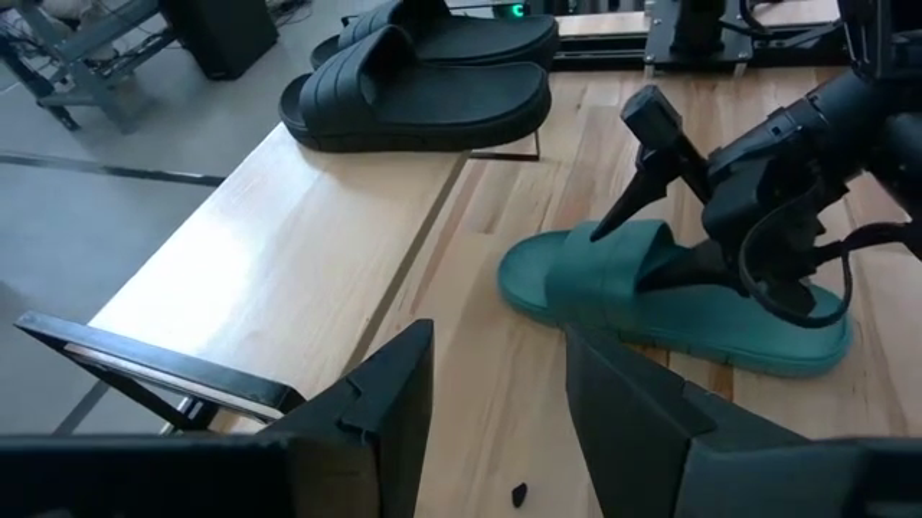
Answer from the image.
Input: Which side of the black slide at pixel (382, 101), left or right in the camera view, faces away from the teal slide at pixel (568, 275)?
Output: left
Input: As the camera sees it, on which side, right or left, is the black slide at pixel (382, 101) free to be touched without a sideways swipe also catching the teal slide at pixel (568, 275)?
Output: left
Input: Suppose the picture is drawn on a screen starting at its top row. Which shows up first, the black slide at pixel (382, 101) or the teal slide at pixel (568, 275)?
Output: the black slide
